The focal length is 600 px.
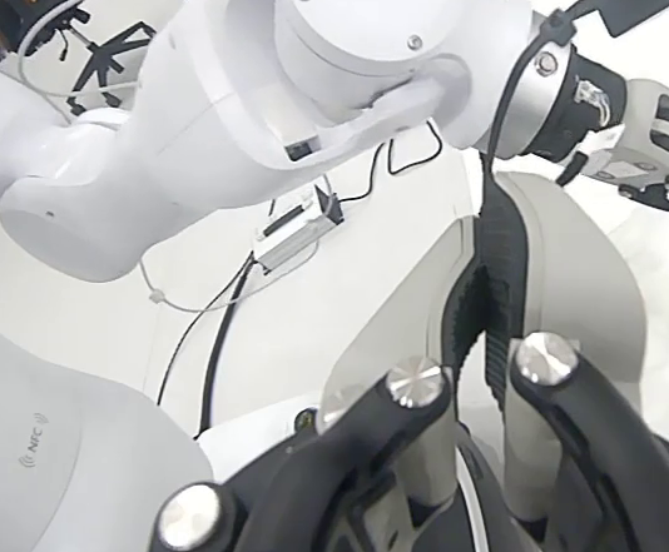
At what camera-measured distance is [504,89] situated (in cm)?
25.3

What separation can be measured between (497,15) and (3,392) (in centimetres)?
42.0

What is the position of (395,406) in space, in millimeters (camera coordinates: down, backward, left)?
(18, -84, -9)

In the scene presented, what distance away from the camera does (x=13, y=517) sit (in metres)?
0.46

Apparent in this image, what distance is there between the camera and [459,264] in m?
0.11

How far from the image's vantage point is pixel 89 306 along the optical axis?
2.42 metres

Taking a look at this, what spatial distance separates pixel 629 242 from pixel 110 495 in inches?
17.96

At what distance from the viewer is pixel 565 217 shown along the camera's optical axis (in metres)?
0.10

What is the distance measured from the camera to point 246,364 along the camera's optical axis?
178.9cm

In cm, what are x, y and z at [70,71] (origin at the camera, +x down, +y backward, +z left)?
(-121.4, -380.3, 151.7)

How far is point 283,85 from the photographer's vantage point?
280 millimetres

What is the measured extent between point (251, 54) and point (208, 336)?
1.72 metres

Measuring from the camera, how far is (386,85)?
25.7 cm

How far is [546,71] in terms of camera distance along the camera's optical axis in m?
0.25

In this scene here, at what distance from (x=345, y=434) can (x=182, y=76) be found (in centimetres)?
24.2

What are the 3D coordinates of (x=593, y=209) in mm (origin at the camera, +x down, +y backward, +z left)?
(-58, -497, -232)
